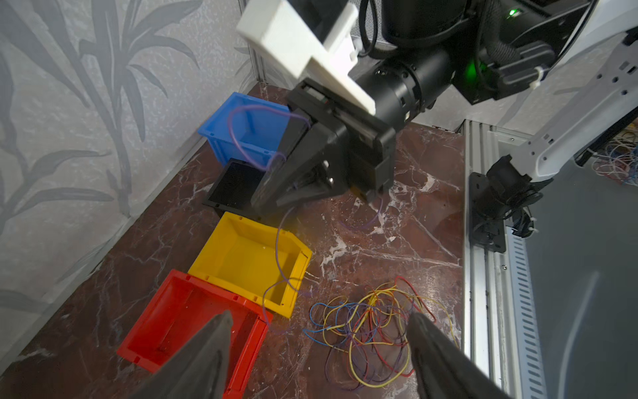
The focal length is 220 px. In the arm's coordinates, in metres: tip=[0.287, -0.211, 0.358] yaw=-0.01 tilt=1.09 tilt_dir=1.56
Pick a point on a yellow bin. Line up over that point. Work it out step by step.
Yellow bin: at (236, 263)
Spot straight below the gripper: (317, 357)
Offset right in the image ≈ -0.168 m
Offset up in the image ≈ 0.150 m
Image right, in the arm's axes = (cos(yaw), sin(yaw)) = (cos(-0.01), sin(-0.01)) = (1.000, -0.010)
Image up, in the arm's axes = (-sin(yaw), cos(yaw)) = (0.010, 1.000)
Move = offset right × image right + offset up × image up = -0.168 × (1.000, -0.010) + 0.150 × (0.010, 1.000) = (-0.167, 0.152) m
Target = tip + move = (0.287, -0.211) + (-0.167, 0.152) = (0.120, -0.059) m
Distance to move = √((-0.167)² + 0.152²) = 0.226 m
Already lined up (within 0.02 m)? 0.226 ≥ 0.02, so no
